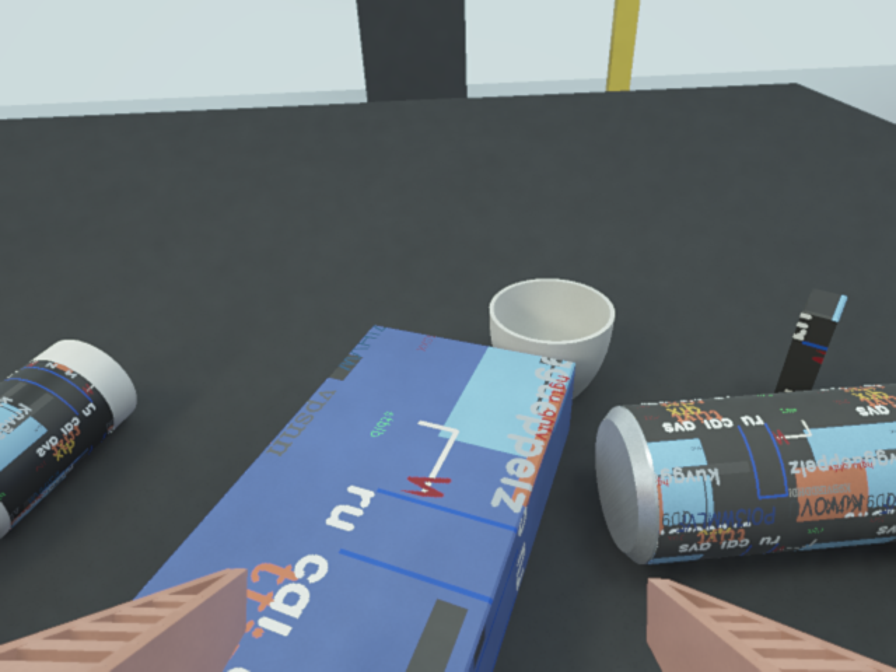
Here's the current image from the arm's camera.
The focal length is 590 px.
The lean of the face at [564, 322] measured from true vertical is 13 deg.
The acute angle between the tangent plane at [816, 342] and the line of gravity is 0 deg.
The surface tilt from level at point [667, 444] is 17 deg.
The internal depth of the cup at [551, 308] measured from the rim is 3.7 centimetres.
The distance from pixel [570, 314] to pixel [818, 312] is 10.8 centimetres.
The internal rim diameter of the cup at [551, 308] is 5.3 centimetres.
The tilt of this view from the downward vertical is 56 deg.
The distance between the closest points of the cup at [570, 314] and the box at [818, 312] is 7.0 centimetres.
